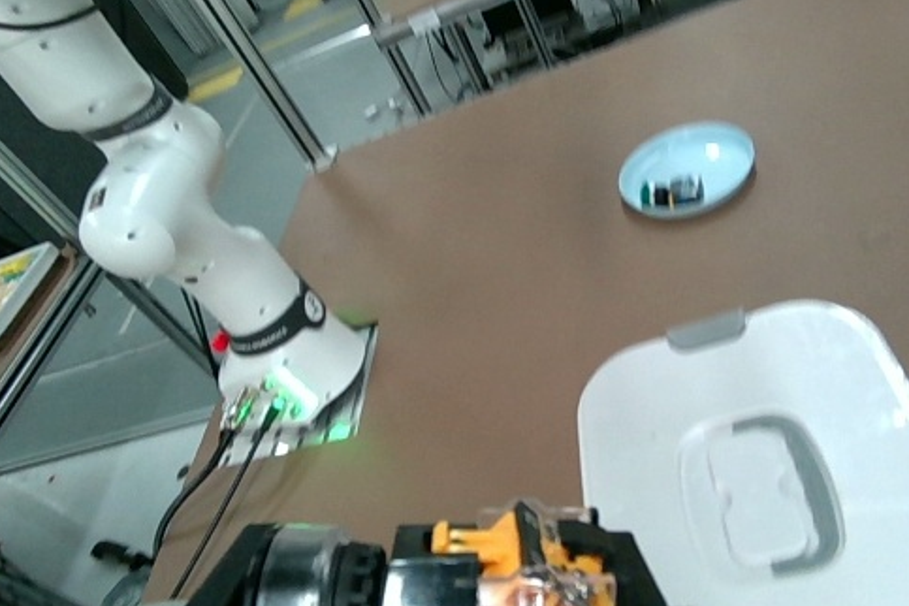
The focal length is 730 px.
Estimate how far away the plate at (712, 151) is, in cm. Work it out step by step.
Actual size ≈ 18.3 cm
Edge pixels: (621, 197), (751, 145)
Size in pixels = √((751 − 621)² + (197 − 145)²) = 140 px
Distance = focal length × actual size / size in pixels = 730 × 18.3 / 140 = 95.4 cm
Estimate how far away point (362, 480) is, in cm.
84.9
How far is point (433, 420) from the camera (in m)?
0.872
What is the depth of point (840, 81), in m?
1.022
